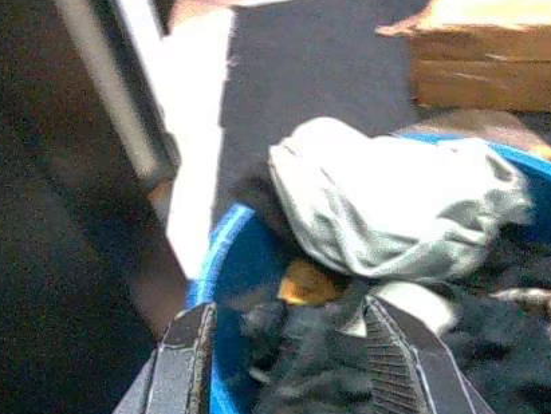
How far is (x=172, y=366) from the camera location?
3.20 inches

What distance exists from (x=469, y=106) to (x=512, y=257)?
80.2cm

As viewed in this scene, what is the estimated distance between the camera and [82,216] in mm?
293

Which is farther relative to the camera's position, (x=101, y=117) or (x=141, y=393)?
(x=101, y=117)

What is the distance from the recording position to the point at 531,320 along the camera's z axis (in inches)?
12.96

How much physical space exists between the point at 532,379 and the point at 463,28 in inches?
35.98

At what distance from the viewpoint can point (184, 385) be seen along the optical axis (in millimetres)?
78

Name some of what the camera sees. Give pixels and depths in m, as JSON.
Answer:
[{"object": "pale garment", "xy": [385, 198], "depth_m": 0.391}]

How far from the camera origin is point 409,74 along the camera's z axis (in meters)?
1.289

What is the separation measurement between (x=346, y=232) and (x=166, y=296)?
146 mm

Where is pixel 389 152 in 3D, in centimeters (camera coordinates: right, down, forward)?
(8.4, -4.0, 42.4)

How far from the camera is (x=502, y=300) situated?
0.365 metres

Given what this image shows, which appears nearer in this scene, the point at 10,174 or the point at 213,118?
the point at 10,174

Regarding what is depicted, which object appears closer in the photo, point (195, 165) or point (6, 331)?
point (6, 331)

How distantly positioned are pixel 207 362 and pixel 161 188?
110.7 centimetres

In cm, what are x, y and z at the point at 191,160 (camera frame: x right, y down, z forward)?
(-18.9, -10.3, 121.7)

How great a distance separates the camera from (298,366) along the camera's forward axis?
37.8 cm

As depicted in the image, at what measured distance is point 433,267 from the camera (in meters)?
0.397
